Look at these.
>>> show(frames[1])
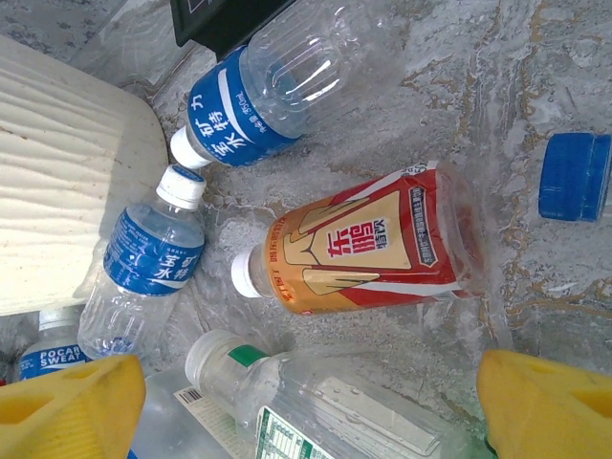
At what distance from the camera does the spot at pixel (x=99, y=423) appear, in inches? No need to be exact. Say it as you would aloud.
Three inches.
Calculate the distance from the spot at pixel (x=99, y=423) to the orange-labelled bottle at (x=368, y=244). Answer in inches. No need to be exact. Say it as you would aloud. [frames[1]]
Four inches.
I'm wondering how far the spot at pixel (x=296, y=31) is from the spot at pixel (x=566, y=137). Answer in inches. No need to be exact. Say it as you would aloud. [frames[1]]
Five inches.
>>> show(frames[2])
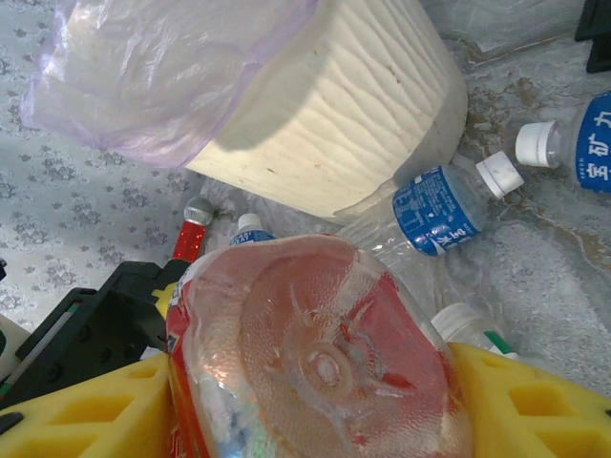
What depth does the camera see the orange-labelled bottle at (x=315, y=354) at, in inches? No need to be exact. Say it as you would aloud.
Three inches.
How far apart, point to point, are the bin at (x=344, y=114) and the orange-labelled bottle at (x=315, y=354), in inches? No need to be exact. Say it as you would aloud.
Eight inches.
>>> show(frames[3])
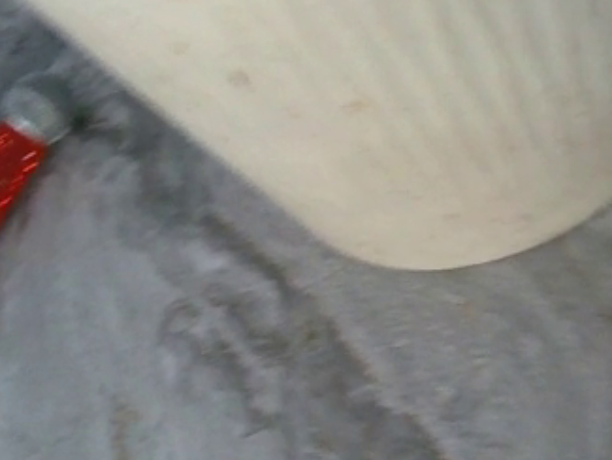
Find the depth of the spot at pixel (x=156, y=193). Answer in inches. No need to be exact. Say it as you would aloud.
Eighteen inches.
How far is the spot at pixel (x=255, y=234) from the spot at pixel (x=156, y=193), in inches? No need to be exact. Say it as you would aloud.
Four inches.
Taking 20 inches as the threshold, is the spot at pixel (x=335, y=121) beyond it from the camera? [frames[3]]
No.
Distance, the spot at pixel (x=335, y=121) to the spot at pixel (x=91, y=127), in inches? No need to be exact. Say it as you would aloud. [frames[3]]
Fourteen inches.
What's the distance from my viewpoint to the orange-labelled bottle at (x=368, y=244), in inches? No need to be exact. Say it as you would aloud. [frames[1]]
Six inches.
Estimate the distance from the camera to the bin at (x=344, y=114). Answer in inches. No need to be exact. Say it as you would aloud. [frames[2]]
Ten inches.
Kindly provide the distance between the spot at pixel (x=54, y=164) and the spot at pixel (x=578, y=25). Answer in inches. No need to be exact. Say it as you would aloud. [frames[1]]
Twelve inches.
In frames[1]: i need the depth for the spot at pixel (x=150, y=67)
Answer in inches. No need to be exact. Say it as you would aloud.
Fifteen inches.
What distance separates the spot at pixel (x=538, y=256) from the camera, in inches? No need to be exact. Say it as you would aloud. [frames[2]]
Eleven inches.
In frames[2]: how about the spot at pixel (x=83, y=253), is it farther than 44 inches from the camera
No.
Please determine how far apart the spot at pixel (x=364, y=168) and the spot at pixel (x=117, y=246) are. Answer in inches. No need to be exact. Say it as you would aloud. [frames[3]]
Ten inches.
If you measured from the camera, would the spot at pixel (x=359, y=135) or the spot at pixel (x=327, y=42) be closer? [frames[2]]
The spot at pixel (x=327, y=42).
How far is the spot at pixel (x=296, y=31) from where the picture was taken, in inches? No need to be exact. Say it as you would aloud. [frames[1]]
Seven inches.
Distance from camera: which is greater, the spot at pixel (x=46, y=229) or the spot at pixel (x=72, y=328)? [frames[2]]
The spot at pixel (x=46, y=229).
